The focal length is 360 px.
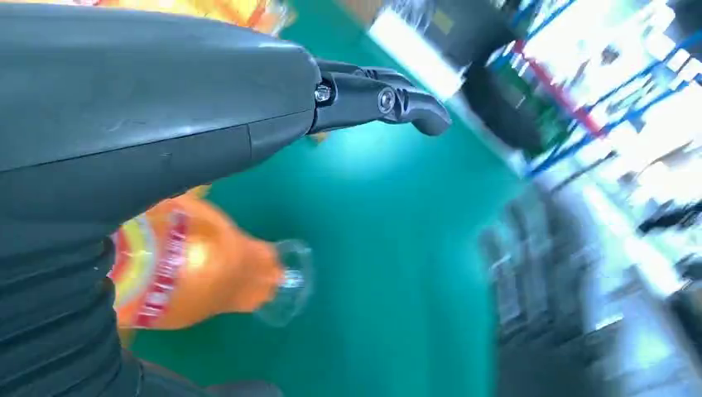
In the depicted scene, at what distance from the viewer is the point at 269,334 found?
0.265 metres

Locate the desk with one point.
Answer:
(389, 249)

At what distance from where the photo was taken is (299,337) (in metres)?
0.283

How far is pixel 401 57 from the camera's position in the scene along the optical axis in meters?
0.862

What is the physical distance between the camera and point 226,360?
9.19 inches

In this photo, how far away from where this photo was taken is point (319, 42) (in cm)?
62.0
